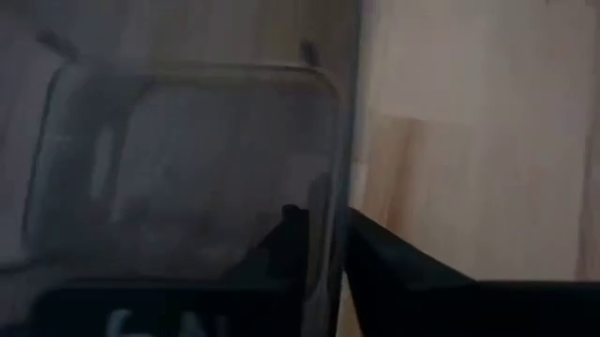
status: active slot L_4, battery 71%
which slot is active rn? Slot L_4
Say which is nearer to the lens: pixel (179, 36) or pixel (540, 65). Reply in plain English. Pixel (179, 36) and pixel (540, 65) differ in depth, and the closer of them is pixel (540, 65).
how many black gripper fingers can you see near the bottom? Two
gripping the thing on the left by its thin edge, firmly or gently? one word Gently
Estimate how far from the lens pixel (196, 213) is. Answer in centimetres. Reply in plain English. The depth at pixel (196, 213) is 15.5 centimeters.
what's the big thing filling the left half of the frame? It's a see-through, smoky grey container with rounded corners.
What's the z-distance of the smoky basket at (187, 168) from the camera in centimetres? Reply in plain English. The distance from the camera to the smoky basket at (187, 168) comes out to 15.9 centimeters.
